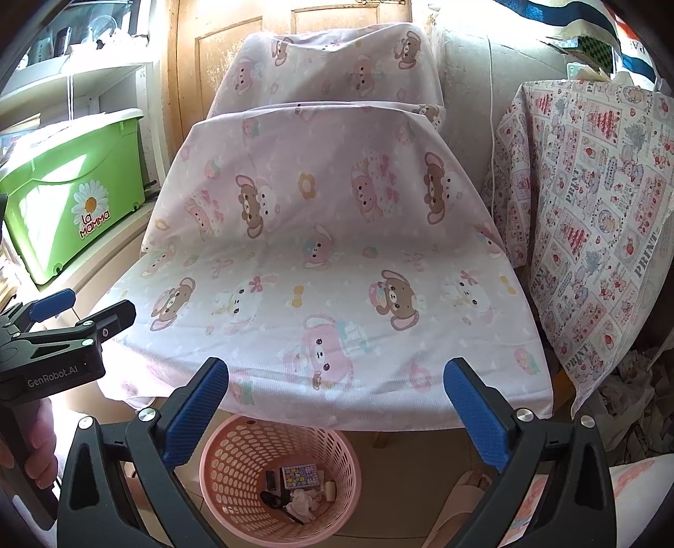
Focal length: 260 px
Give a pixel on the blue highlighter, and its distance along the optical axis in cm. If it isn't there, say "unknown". unknown
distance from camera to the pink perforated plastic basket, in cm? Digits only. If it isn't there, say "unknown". 44.6
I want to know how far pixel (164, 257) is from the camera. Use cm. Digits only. 36.4
